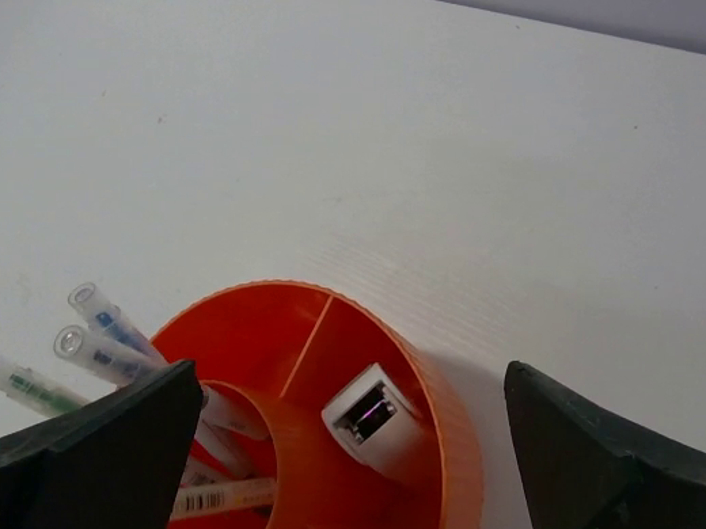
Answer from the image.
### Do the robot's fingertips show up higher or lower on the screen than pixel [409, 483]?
higher

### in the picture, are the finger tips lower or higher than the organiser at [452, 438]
higher

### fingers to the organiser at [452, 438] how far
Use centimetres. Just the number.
5.3

